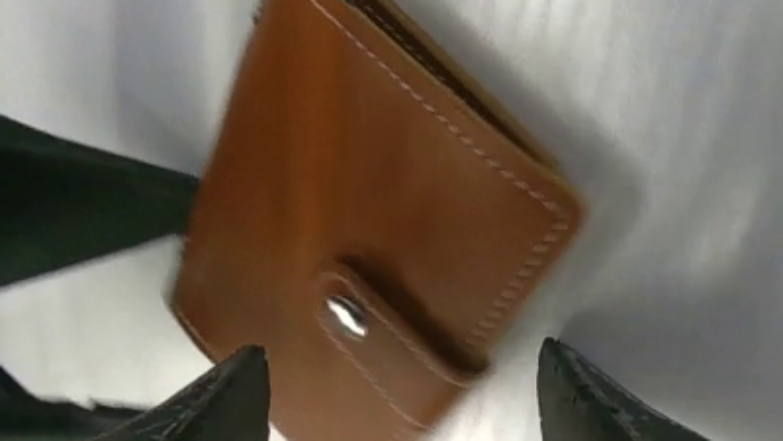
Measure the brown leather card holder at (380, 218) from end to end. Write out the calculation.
Actual size ≈ 7.7 cm
Opposite edges: (227, 112), (486, 362)
Size in the image = sqrt((486 - 227)^2 + (362 - 112)^2) = 360 px
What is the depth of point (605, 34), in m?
0.12
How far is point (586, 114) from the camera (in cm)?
12.8
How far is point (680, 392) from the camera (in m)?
0.13
